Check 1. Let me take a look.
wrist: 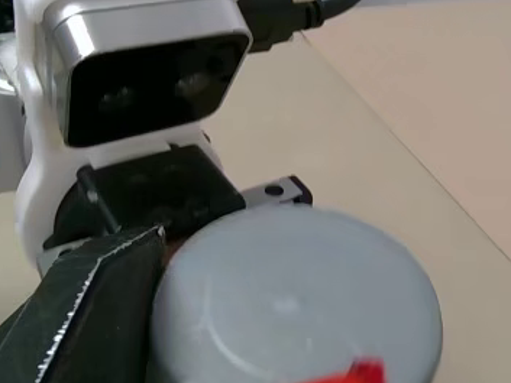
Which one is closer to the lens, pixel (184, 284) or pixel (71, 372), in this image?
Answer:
Pixel (71, 372)
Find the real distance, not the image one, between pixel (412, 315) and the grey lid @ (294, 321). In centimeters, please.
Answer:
~2.0 cm
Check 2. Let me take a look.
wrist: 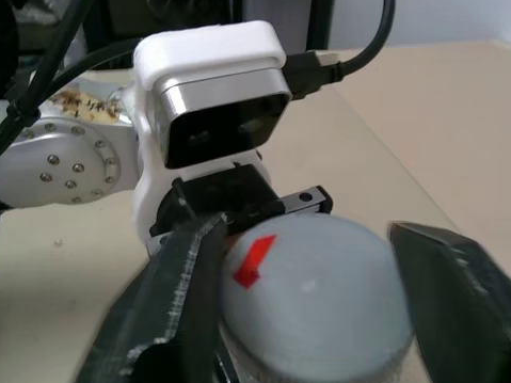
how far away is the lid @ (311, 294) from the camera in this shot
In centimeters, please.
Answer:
~9.7 cm
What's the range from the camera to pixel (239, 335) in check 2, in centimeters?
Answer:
~9.5 cm
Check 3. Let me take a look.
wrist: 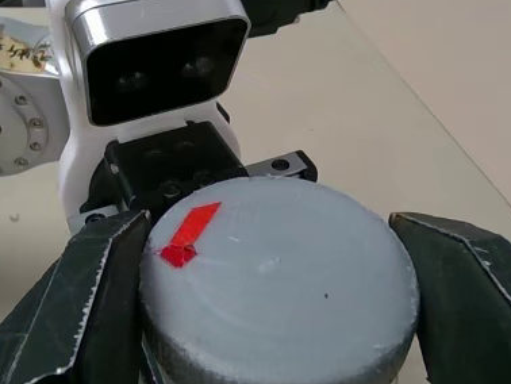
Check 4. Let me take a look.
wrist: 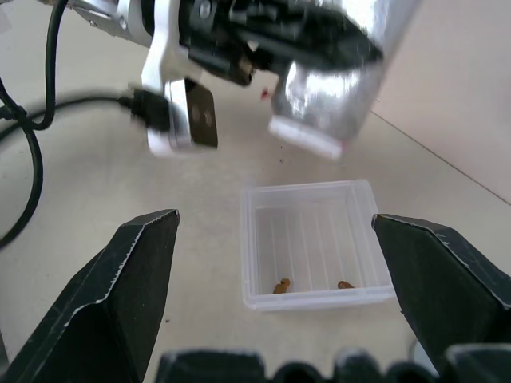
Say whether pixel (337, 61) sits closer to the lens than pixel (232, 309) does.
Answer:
Yep
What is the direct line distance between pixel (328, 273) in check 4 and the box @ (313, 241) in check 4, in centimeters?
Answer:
~3.0 cm
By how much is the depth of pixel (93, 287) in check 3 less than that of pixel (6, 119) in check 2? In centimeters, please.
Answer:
10.2 cm
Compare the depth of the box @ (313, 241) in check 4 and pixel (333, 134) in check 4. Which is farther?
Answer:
The box @ (313, 241) in check 4
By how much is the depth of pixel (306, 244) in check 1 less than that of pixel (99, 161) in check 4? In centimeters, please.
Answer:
23.6 cm
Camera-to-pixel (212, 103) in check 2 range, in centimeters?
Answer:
~12.9 cm
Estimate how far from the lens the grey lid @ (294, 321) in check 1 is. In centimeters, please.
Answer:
~8.3 cm
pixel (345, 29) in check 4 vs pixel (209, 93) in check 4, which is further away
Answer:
Pixel (209, 93) in check 4
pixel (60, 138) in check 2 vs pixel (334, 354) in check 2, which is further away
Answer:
Pixel (60, 138) in check 2
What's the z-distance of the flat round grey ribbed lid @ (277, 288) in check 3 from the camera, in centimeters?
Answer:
~8.4 cm
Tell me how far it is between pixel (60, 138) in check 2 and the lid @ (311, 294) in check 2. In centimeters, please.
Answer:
~16.3 cm
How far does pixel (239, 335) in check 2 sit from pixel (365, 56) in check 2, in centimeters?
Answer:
~12.6 cm
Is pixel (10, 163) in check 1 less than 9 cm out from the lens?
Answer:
Nope
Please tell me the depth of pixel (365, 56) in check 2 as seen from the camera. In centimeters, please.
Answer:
~17.0 cm
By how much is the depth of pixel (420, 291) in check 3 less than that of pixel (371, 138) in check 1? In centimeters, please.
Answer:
38.8 cm
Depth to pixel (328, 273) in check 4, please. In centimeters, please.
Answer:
~24.9 cm
